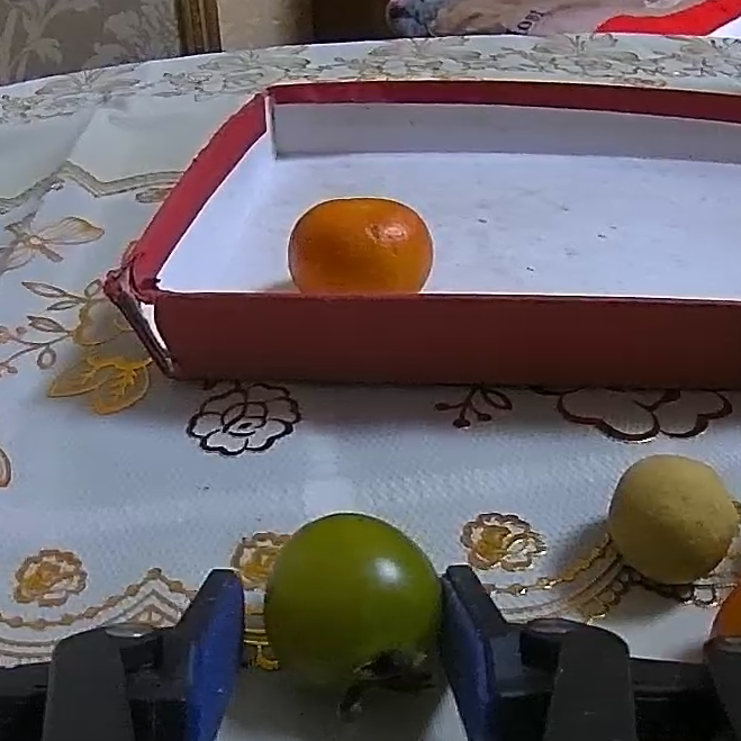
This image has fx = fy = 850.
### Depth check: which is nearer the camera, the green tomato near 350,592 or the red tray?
green tomato

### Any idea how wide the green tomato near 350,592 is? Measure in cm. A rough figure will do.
3

